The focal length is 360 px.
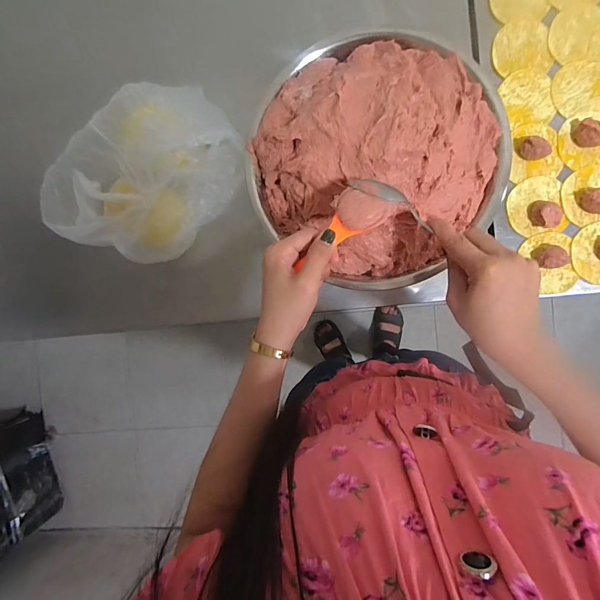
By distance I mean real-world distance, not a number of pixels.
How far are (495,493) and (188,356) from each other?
4.323ft

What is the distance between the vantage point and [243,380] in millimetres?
341

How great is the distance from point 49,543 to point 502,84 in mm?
1817

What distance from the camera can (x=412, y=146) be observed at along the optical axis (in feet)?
1.15

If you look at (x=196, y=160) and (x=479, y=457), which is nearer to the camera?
(x=479, y=457)

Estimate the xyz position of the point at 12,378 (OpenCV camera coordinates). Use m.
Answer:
(-1.089, 0.298, 1.354)

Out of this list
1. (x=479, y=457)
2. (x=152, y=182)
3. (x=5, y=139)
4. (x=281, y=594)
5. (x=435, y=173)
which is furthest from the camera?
(x=5, y=139)

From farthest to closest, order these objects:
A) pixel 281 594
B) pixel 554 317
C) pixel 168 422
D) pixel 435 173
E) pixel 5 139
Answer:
pixel 168 422
pixel 554 317
pixel 5 139
pixel 435 173
pixel 281 594

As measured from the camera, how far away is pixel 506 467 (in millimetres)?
213

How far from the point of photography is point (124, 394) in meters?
1.44

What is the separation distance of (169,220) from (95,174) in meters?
0.10

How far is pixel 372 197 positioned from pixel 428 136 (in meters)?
0.11

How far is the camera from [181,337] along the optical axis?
1.35 m

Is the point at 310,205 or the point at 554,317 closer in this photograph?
the point at 310,205

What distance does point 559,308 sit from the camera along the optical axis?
3.996ft

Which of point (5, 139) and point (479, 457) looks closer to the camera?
point (479, 457)

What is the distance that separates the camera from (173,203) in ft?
1.53

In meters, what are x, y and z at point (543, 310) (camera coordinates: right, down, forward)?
(0.849, 0.036, 1.245)

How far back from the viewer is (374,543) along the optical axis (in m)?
0.18

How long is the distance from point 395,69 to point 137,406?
148.9cm

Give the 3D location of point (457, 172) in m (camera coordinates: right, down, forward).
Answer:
(0.165, -0.134, 0.375)

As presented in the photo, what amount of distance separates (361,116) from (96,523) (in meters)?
1.73

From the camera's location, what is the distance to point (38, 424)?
136.8 centimetres
